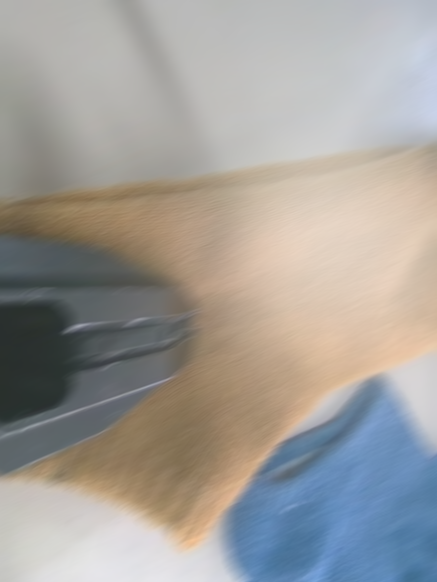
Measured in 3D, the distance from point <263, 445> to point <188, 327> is 0.037 m.
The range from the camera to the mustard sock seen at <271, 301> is 0.105 m.
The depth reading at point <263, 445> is 0.094 m.
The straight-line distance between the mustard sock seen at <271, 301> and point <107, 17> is 0.087 m.
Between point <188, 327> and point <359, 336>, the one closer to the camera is point <188, 327>.
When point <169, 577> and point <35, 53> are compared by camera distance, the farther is point <169, 577>.
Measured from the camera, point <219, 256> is 0.093 m away.
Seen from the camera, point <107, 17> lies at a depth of 0.091 m.
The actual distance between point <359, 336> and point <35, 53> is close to 0.122 m.
